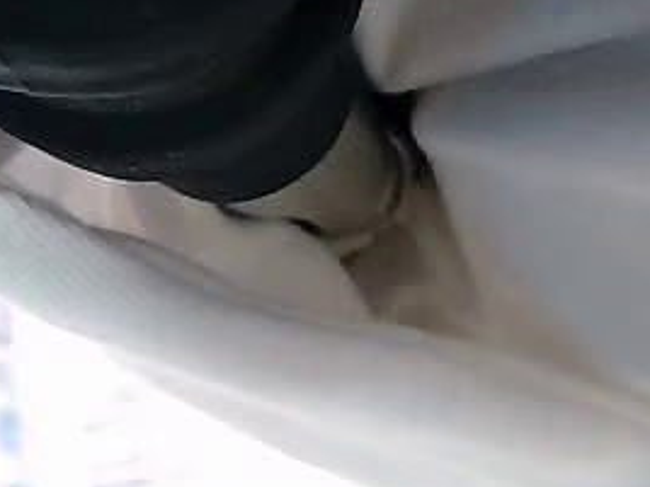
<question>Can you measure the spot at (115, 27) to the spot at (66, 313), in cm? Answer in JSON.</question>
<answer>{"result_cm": 3.5}</answer>
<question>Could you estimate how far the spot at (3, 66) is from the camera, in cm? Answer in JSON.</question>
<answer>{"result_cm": 6.5}</answer>
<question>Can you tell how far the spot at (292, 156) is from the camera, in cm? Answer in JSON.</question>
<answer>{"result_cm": 7.6}</answer>
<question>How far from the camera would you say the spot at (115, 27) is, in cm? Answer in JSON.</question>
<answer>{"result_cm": 6.2}</answer>
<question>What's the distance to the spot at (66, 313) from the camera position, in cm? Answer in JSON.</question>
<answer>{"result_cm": 8.4}</answer>
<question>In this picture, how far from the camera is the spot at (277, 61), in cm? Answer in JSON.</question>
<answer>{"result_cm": 6.8}</answer>
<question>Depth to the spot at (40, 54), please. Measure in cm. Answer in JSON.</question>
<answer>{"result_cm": 6.4}</answer>
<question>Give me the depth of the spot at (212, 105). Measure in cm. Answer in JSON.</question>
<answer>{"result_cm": 6.8}</answer>
